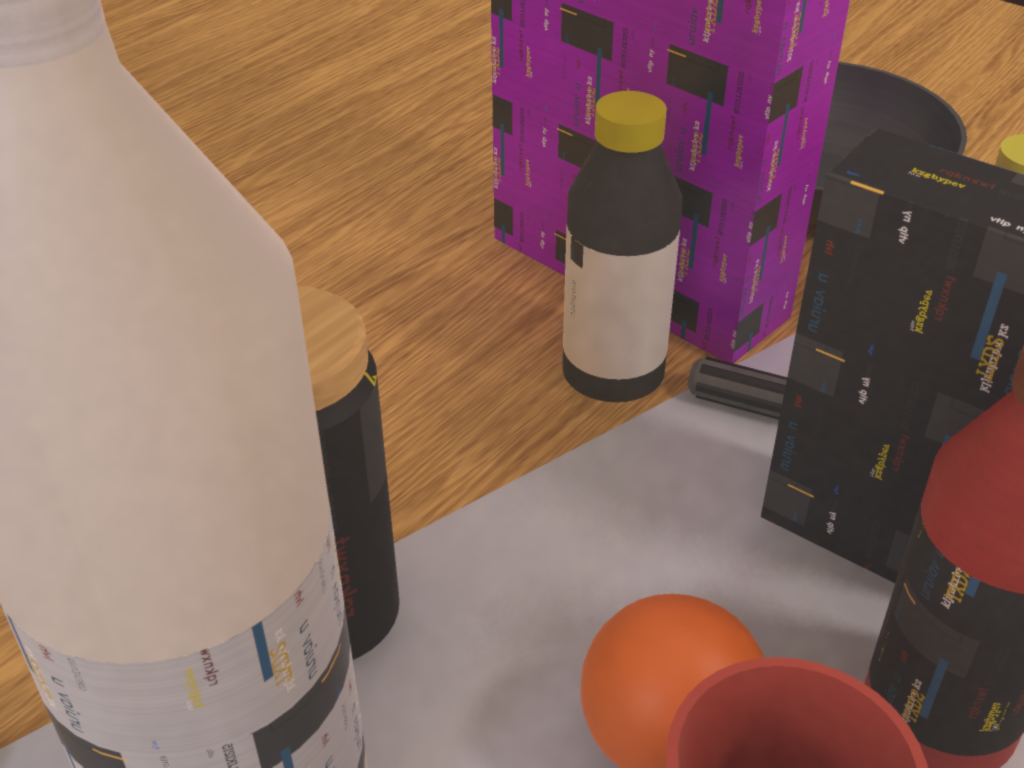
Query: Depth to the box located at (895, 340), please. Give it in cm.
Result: 44.2
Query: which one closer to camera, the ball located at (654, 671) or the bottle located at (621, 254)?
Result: ball
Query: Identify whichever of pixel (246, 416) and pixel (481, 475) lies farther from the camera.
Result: pixel (481, 475)
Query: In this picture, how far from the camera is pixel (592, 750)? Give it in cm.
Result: 45.0
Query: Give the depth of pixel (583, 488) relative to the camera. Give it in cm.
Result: 55.1
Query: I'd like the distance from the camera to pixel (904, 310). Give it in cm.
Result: 43.2
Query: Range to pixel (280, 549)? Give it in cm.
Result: 29.6
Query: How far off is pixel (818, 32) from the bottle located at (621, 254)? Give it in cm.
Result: 12.6
